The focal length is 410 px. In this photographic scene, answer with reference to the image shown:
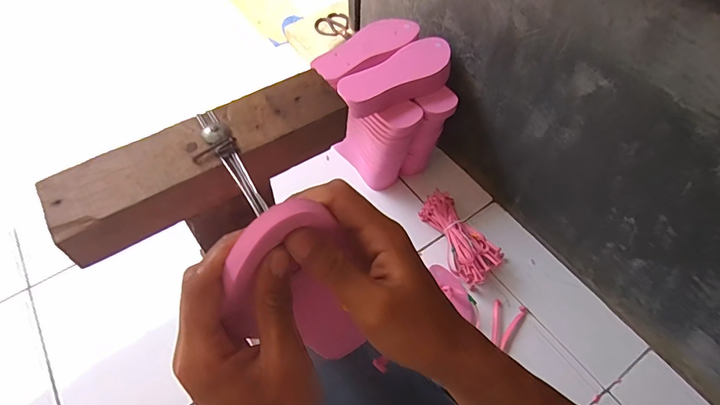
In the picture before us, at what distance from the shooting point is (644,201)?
634mm

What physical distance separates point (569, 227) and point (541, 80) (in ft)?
0.93

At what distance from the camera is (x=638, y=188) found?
0.63 m

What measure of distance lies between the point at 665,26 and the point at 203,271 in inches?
23.64

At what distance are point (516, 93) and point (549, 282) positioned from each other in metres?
0.38

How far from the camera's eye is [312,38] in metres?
1.16

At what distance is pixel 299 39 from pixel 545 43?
74.6 centimetres

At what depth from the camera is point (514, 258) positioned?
860mm

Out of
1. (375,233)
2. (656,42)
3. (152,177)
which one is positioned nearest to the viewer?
(375,233)

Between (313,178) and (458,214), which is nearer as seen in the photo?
(458,214)

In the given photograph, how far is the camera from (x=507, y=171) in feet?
2.83

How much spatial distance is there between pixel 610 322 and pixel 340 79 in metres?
0.69

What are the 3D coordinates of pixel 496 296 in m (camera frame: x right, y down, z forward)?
(0.267, 0.184, 0.808)

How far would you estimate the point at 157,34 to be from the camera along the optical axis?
1592 millimetres

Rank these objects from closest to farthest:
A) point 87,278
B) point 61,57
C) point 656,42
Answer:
point 656,42 → point 87,278 → point 61,57

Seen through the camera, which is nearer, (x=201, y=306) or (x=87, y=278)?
(x=201, y=306)

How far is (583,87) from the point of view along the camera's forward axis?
63.8cm

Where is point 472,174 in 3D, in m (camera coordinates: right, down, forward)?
(0.263, -0.065, 0.963)

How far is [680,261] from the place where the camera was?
2.065ft

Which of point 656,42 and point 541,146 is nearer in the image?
point 656,42

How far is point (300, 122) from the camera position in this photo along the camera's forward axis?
30.6cm

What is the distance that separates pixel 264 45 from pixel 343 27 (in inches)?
12.96

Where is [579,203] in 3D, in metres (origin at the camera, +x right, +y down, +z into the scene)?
(0.394, 0.002, 0.743)
